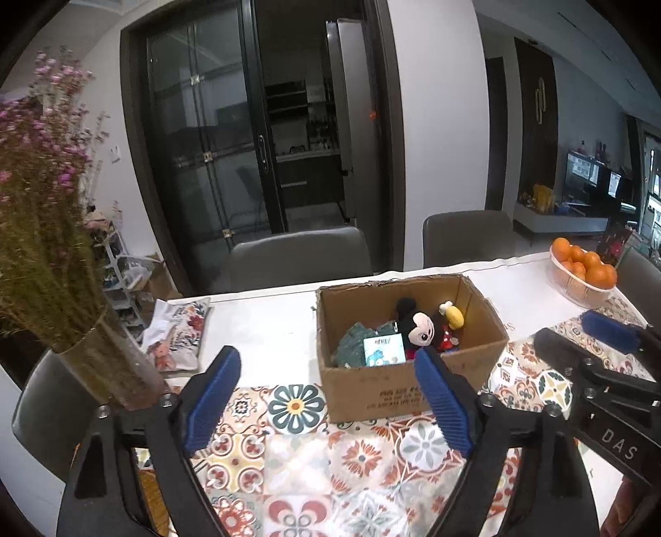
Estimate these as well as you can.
1. How much distance separates the camera from pixel (x=455, y=196), in metres? Answer in JSON.
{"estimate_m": 1.37}
2. From where this photo was taken, how far away is pixel (x=425, y=150), in metres? Answer in JSON.
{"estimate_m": 1.21}
3. Let me know the depth of pixel (x=265, y=90). Use metres. Answer in JSON.
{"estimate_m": 1.07}
4. please estimate depth for pixel (x=529, y=239)
Use metres. Answer in JSON.
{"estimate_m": 2.07}
5. What distance is pixel (x=165, y=127) from the camera at, in metres? Answer in JSON.
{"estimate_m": 1.09}
6. Could you estimate how far pixel (x=498, y=97) is from the camera, in metres? Answer in JSON.
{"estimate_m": 1.81}
